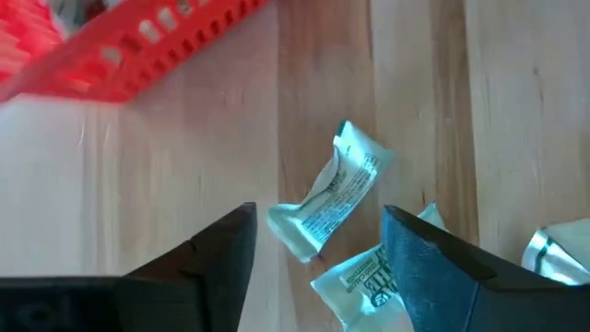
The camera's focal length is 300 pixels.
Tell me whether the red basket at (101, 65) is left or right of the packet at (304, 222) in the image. Left
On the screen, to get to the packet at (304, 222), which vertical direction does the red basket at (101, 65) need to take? Down
